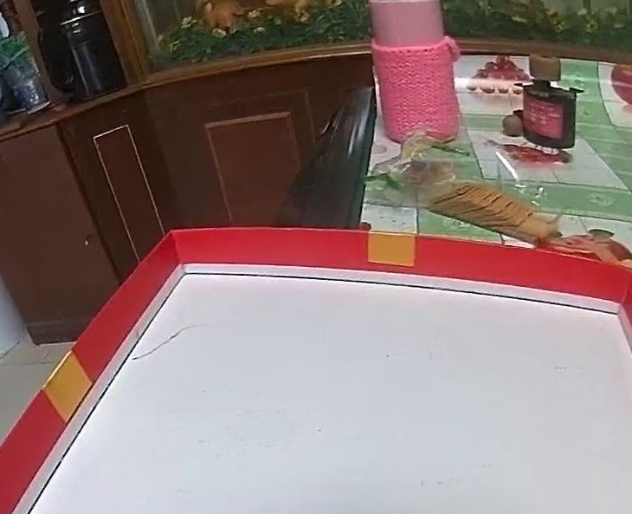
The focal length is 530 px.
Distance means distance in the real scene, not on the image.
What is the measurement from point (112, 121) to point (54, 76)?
0.695 feet

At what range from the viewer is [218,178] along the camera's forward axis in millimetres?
1460

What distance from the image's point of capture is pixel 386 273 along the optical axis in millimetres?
287

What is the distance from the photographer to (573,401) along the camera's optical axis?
0.209 meters

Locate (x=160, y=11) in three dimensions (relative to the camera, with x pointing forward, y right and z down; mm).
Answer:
(1309, -371, -689)

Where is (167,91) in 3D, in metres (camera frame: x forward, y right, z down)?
(1.332, -0.363, -0.451)

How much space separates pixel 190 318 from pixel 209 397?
0.062m

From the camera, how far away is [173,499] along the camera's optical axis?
0.566 feet

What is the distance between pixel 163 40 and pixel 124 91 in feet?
0.606

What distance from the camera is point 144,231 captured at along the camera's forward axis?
4.861ft

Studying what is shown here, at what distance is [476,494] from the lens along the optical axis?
171 mm

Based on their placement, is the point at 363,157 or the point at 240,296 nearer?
the point at 240,296

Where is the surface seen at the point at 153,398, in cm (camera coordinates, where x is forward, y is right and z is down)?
(22.0, -7.1, 6.1)

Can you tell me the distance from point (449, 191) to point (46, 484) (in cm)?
31.7

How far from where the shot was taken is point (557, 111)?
485mm

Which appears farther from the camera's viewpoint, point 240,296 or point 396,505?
point 240,296

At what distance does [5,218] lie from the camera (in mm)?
1366

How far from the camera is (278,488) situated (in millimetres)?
176

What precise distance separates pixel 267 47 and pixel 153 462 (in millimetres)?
1280

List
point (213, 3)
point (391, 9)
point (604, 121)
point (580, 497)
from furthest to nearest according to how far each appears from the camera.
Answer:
point (213, 3) > point (604, 121) > point (391, 9) > point (580, 497)

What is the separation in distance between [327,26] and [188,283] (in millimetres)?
1165

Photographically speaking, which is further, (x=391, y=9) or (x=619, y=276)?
(x=391, y=9)

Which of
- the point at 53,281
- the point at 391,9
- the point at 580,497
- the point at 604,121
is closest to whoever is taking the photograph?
the point at 580,497
